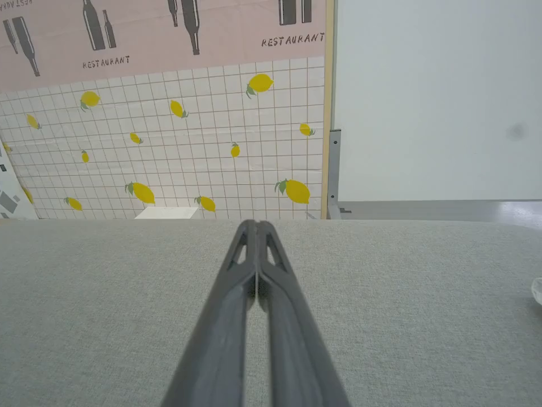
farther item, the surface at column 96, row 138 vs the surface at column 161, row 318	surface at column 96, row 138
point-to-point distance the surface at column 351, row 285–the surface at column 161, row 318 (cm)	20.5
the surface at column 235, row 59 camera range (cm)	81.5
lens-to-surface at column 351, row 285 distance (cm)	31.1
